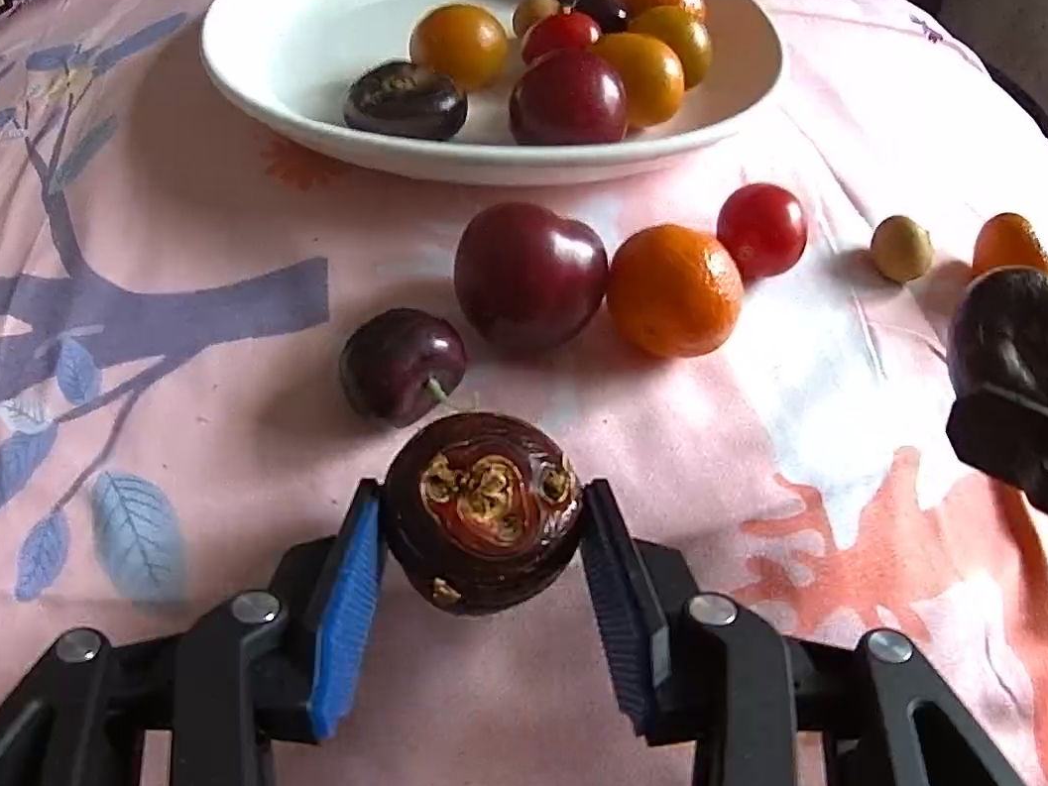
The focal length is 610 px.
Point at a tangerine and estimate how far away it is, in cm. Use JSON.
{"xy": [676, 293], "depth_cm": 14.7}
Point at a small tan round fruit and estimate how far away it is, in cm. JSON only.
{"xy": [902, 248], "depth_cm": 17.6}
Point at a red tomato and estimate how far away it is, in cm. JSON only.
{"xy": [764, 217], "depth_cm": 17.1}
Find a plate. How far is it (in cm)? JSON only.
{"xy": [329, 7], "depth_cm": 27.0}
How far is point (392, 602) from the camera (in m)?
0.130
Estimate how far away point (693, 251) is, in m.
0.147
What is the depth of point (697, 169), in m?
0.214
